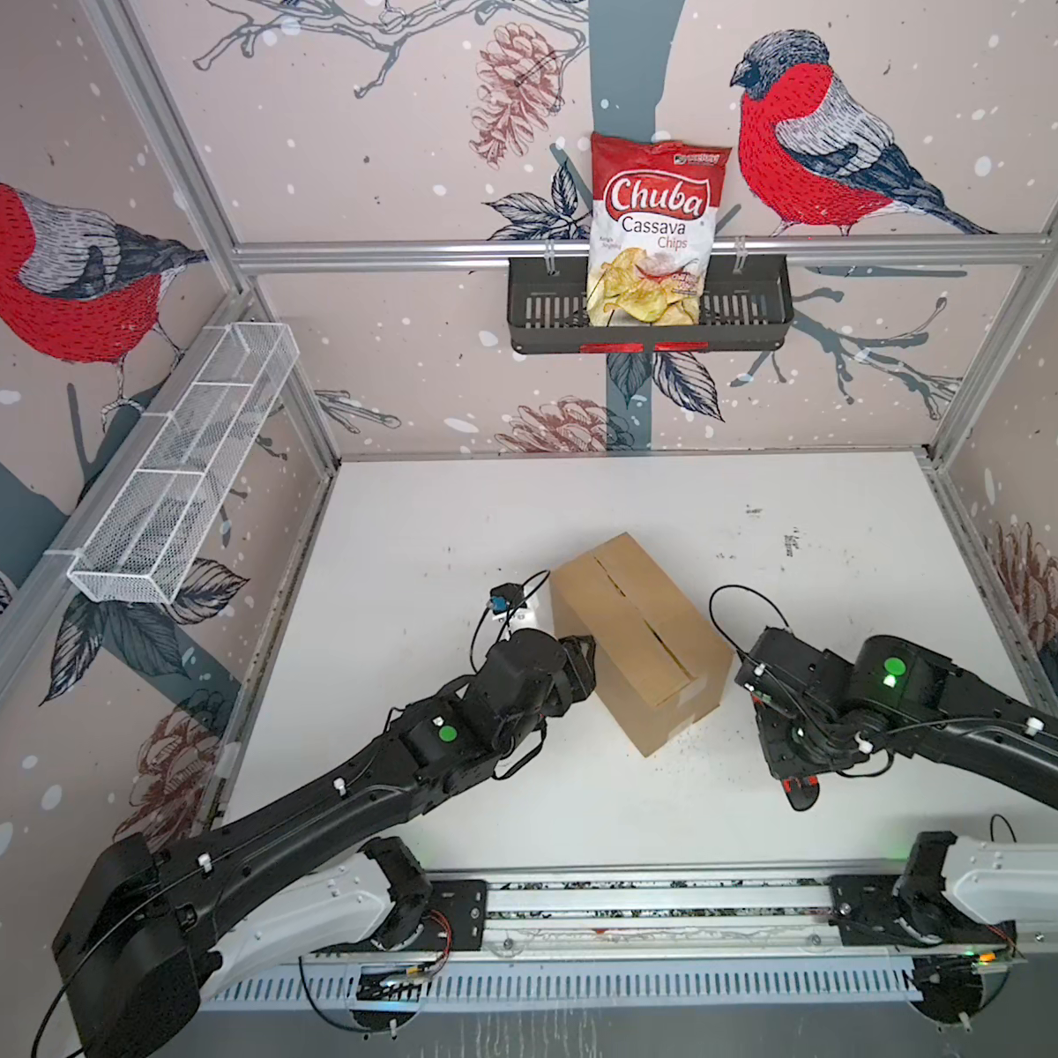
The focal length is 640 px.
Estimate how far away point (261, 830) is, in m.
0.462
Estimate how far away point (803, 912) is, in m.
0.757
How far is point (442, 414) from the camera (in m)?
1.223
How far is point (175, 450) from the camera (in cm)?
79.7
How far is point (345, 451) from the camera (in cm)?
127.0
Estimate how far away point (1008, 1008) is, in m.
0.692
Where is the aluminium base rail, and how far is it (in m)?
(539, 941), 0.732 m
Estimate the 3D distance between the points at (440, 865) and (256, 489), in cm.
64.1
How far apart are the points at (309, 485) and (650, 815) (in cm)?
87.3
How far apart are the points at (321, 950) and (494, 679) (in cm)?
42.9
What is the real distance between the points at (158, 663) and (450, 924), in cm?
48.7
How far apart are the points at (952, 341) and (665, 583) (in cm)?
67.6
